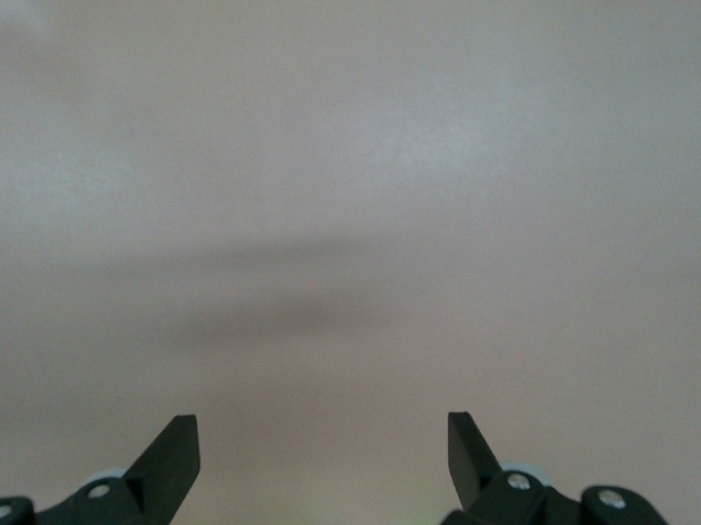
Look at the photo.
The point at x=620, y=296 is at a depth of 0.61 m.
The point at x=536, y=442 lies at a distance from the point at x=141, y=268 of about 0.65 m.
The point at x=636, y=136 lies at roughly 0.57 m from the camera.
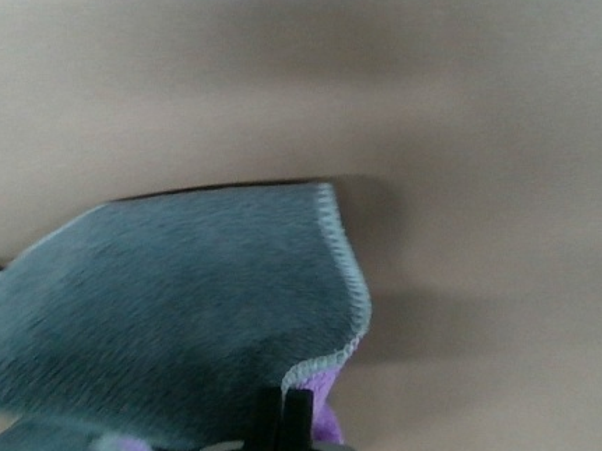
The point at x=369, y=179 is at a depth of 0.17 m.
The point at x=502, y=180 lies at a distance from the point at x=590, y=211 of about 0.03 m.
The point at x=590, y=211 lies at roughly 0.17 m from the camera.
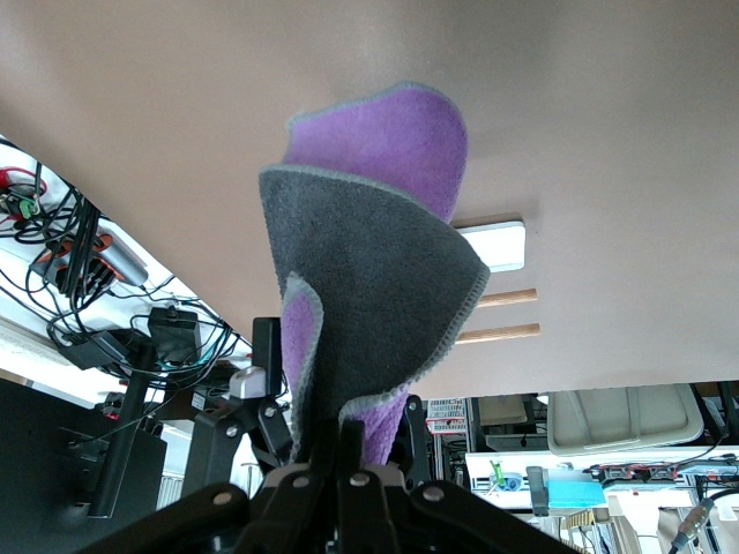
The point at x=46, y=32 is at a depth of 0.37 m.
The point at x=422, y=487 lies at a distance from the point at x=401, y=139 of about 0.15 m.
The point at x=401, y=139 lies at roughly 0.21 m from the camera.
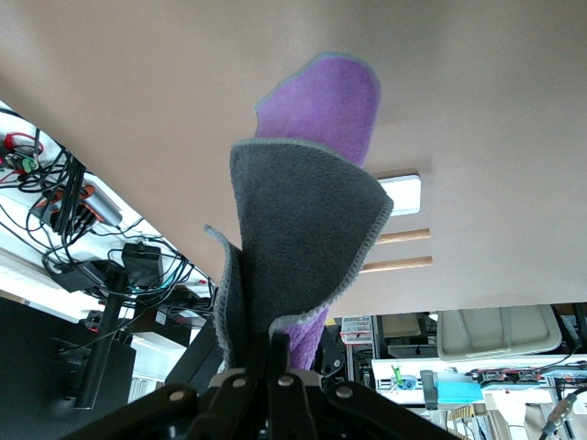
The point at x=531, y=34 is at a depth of 0.37 m.
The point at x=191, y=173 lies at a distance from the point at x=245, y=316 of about 0.46 m.
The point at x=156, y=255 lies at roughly 0.84 m from the camera.
